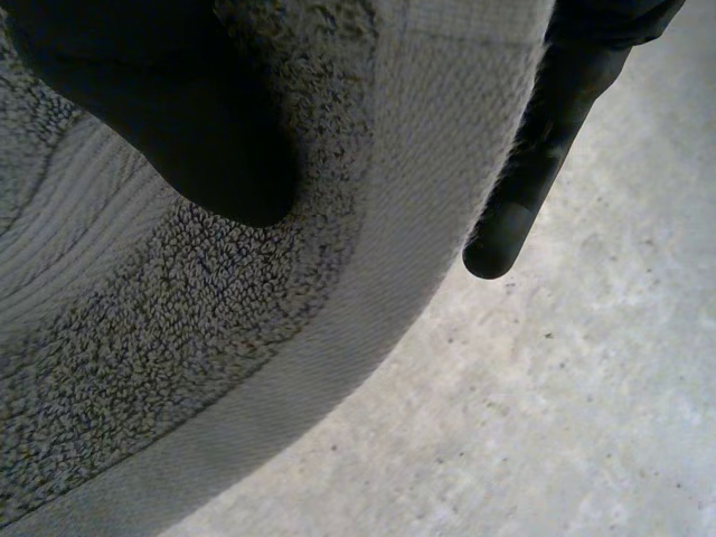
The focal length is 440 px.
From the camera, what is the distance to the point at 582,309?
710 millimetres

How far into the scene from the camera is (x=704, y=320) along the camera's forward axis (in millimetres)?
810

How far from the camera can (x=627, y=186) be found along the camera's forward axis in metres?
0.80

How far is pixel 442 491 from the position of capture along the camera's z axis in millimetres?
573

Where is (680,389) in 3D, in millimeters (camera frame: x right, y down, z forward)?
(568, 217, 758)

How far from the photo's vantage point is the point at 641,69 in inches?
34.27

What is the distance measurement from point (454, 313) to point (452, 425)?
0.15m

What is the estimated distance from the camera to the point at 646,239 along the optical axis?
0.79 m

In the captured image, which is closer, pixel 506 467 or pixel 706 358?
pixel 506 467

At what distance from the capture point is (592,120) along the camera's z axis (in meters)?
0.79

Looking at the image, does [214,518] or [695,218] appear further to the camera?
[695,218]

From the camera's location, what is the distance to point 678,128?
34.74 inches

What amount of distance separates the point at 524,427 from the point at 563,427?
0.07 m

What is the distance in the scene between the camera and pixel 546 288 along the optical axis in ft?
2.27

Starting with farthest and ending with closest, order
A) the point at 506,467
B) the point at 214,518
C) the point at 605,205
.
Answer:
the point at 605,205 > the point at 506,467 > the point at 214,518

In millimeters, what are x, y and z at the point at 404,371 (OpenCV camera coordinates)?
(66, 141, 582)

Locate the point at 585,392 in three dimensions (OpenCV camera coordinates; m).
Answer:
(0.362, 0.199, 0.684)

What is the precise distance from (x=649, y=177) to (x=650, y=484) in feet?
1.77

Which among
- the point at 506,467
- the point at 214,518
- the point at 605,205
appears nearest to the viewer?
the point at 214,518

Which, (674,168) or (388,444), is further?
(674,168)

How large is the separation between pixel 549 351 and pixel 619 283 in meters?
0.20

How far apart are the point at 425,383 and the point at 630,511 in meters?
0.41

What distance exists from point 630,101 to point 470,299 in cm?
55.5
